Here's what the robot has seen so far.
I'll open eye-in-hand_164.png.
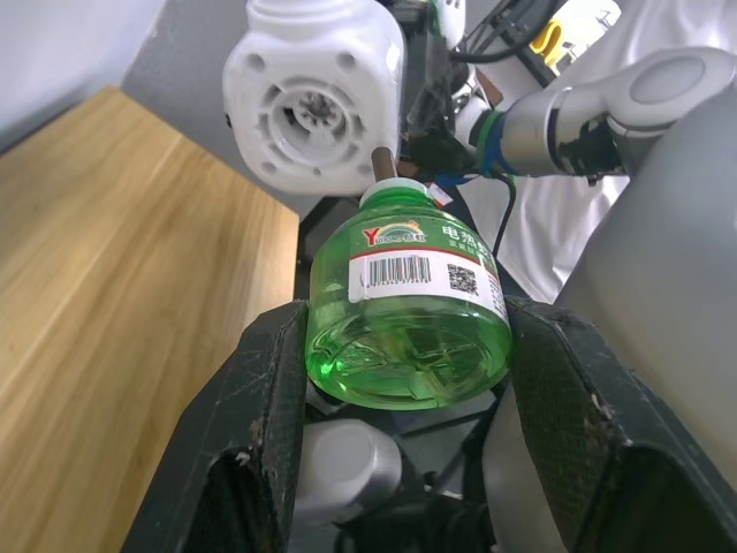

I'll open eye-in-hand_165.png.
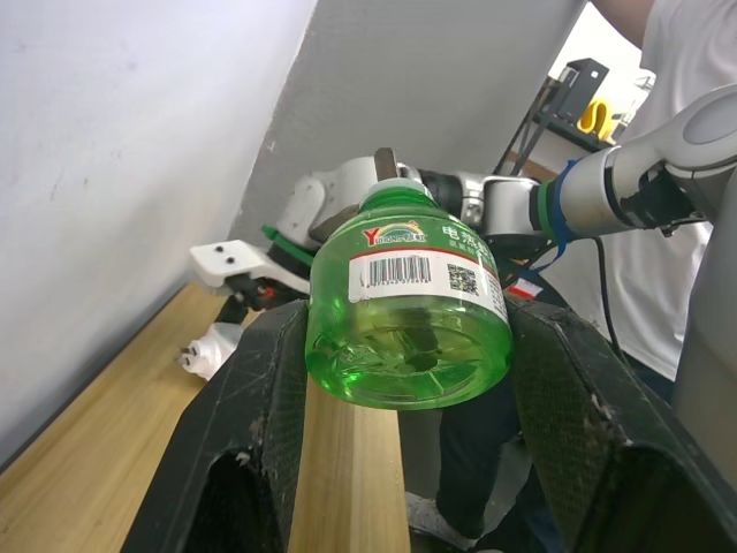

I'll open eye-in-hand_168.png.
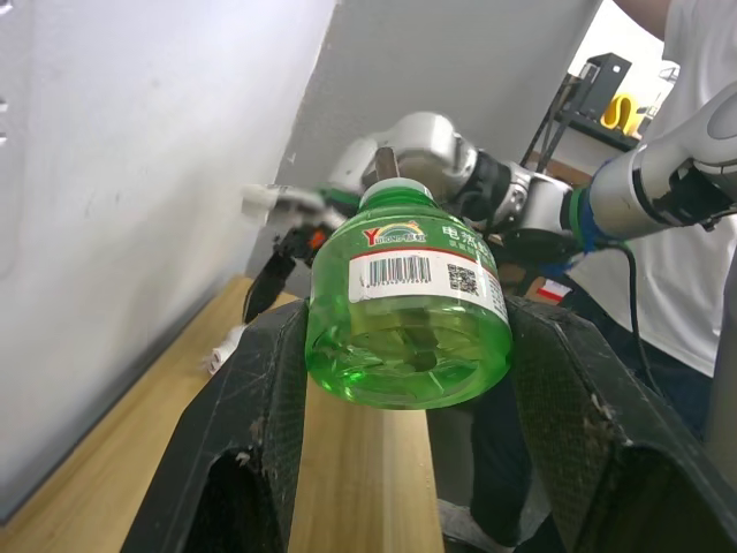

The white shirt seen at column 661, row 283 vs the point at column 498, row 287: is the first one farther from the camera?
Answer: yes
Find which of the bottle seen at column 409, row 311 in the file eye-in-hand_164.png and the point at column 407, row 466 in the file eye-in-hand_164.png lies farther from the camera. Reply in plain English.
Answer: My answer is the point at column 407, row 466 in the file eye-in-hand_164.png.
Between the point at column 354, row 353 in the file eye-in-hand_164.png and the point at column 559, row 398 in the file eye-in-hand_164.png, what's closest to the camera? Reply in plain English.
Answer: The point at column 559, row 398 in the file eye-in-hand_164.png is closer.
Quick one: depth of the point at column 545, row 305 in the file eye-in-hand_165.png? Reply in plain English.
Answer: The depth is 3.5 in.
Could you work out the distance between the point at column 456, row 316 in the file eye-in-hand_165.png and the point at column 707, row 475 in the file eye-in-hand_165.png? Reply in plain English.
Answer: Looks like 1.7 in.
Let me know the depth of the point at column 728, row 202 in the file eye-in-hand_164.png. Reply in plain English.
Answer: Maybe 8.5 in.
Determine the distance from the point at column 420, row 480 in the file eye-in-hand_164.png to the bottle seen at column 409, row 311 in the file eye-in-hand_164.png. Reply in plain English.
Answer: They're about 15.3 in apart.
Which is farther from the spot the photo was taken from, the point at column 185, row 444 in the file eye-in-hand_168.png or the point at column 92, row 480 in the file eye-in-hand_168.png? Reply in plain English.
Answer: The farther one is the point at column 92, row 480 in the file eye-in-hand_168.png.
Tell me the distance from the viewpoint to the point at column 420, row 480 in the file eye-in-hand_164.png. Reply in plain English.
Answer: 16.6 in, roughly.
